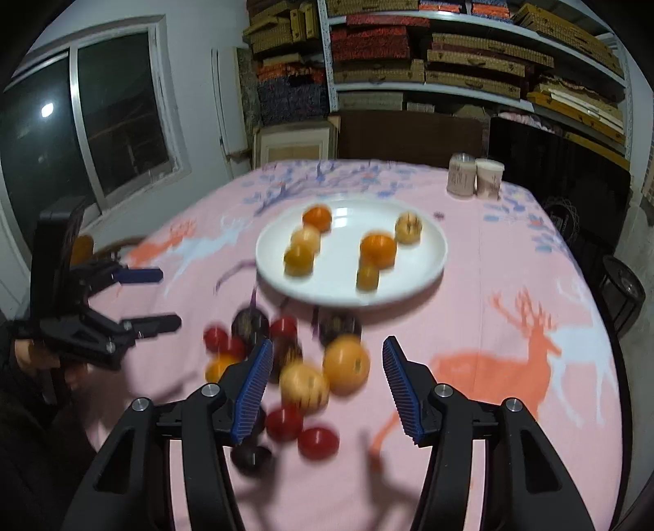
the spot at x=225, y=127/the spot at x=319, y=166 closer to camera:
the spot at x=319, y=166
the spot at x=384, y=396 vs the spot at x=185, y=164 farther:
the spot at x=185, y=164
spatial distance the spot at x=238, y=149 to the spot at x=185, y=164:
42.9 centimetres
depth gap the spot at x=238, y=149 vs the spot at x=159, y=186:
39.1 centimetres
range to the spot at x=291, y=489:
13.7 centimetres
